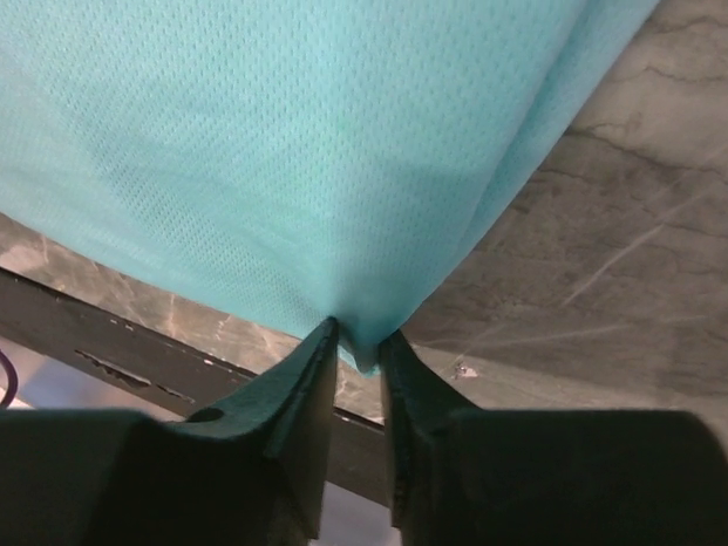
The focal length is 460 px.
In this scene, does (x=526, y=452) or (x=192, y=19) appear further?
(x=192, y=19)

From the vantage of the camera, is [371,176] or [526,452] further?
[371,176]

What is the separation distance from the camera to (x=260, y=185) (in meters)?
0.113

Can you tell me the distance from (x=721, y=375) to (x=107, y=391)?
420mm

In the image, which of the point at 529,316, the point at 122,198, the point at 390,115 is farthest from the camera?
the point at 122,198

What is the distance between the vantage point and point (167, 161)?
0.121 metres

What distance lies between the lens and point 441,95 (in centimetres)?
7.8

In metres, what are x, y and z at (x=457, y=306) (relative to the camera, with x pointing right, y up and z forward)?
(0.026, -0.009, 0.128)

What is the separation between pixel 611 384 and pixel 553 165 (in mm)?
73

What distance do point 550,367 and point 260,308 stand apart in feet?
0.317

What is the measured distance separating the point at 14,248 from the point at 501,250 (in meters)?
0.255

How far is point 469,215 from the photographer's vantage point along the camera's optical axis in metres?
0.096

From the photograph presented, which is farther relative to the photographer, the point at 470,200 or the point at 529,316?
the point at 529,316

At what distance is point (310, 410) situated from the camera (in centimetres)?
9.6

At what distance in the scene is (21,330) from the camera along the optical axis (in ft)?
1.148

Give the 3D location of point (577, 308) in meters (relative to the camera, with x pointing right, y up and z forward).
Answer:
(0.052, -0.009, 0.110)

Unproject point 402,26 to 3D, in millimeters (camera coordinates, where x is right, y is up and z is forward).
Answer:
(6, 39, 72)

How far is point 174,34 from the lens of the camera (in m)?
0.092

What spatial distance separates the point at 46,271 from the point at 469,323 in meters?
0.233

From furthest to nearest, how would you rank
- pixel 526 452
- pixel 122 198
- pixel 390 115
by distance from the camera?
pixel 122 198 → pixel 390 115 → pixel 526 452

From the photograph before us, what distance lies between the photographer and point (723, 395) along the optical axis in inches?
4.36

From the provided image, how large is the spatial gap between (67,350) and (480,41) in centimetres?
36.1

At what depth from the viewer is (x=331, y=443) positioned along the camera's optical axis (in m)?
0.255
